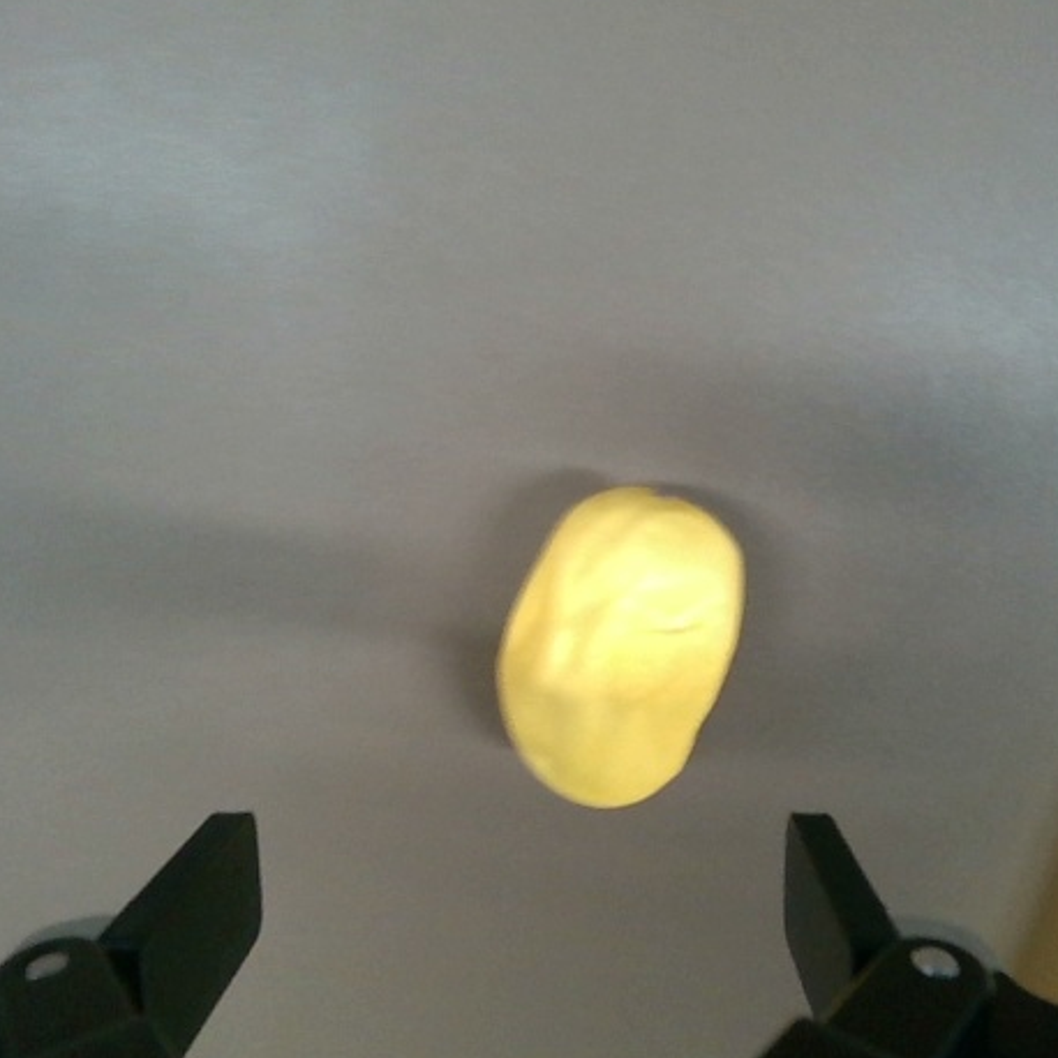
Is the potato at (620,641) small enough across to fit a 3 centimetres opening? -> No
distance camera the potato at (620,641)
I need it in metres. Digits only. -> 0.228
